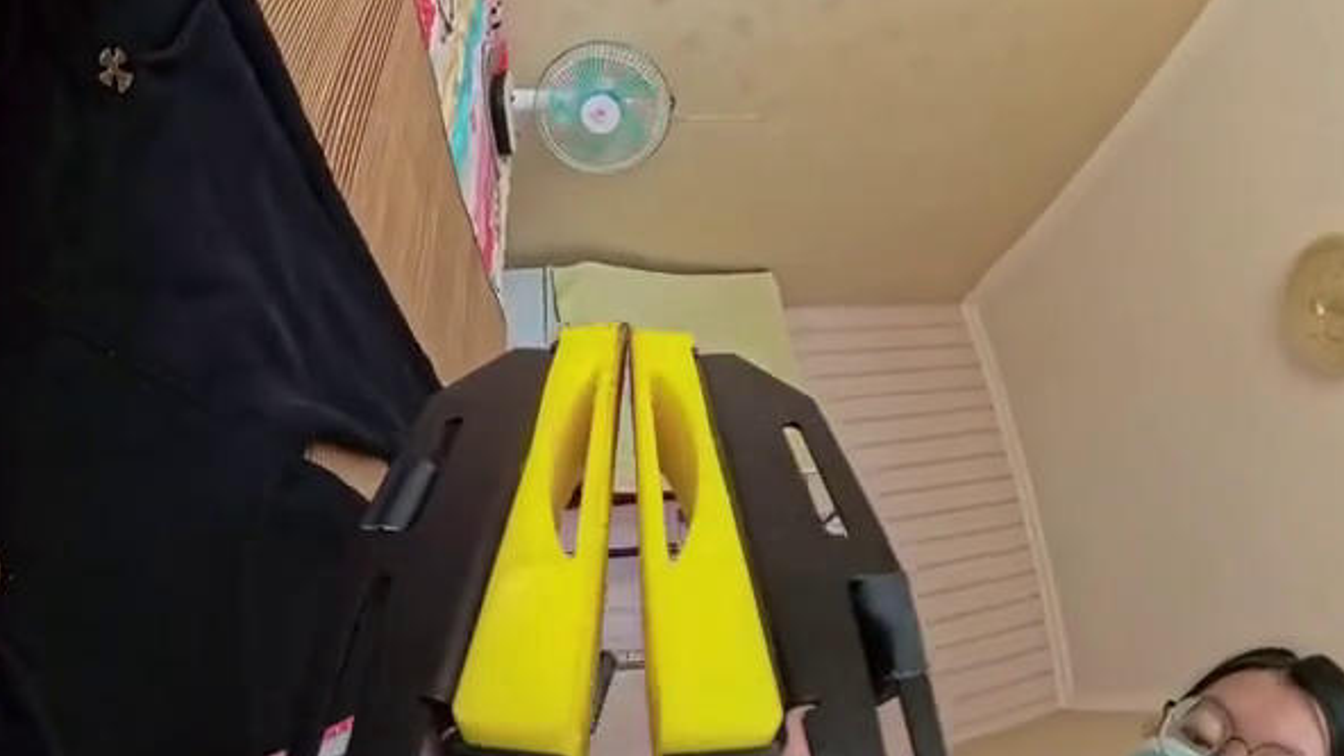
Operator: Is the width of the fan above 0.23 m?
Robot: yes
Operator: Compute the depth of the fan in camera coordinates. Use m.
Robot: 1.97 m
